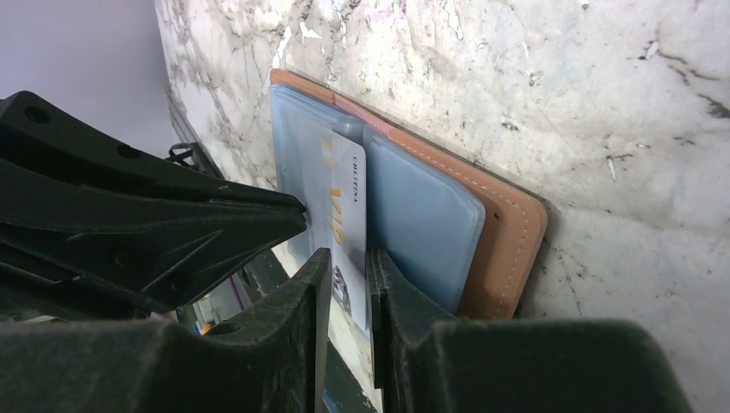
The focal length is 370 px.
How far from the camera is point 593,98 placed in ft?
0.24

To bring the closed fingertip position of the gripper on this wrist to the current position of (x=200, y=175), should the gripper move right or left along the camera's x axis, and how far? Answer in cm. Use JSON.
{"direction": "left", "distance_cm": 7.0}

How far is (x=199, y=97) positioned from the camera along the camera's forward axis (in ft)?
1.33

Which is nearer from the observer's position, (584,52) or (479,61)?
(584,52)

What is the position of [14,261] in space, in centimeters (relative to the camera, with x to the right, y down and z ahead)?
(-12.9, 1.9, 13.4)

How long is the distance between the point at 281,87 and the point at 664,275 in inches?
6.32

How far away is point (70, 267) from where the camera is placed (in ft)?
0.48

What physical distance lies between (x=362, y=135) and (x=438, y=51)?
0.138ft

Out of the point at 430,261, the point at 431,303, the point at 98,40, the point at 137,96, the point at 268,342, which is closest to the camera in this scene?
the point at 268,342

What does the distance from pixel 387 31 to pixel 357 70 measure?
0.90 inches

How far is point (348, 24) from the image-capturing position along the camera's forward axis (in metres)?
0.14

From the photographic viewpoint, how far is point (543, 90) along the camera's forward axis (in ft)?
0.27

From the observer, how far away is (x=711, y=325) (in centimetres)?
6.6

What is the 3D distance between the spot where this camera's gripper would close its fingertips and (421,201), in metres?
0.05

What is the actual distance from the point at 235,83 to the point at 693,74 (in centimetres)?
27.7

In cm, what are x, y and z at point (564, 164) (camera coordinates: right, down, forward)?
(4.3, -1.0, 8.2)

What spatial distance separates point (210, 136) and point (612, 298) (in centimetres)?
40.5

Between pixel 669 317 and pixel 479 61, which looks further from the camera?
pixel 479 61

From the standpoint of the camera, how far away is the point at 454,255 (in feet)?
0.35

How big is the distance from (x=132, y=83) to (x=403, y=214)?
2.102 feet

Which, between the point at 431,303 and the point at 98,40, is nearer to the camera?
the point at 431,303

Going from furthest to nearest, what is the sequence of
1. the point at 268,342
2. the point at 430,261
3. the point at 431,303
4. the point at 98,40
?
1. the point at 98,40
2. the point at 430,261
3. the point at 431,303
4. the point at 268,342

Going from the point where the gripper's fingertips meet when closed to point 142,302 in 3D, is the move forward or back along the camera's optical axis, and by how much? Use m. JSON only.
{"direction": "forward", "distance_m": 0.023}

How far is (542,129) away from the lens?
0.08 metres

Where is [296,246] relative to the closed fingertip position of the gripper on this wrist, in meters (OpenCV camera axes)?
(-0.035, 0.004, 0.069)

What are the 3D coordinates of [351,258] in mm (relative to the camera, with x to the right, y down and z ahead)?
(-7, 21, 158)

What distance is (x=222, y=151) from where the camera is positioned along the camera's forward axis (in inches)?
14.66
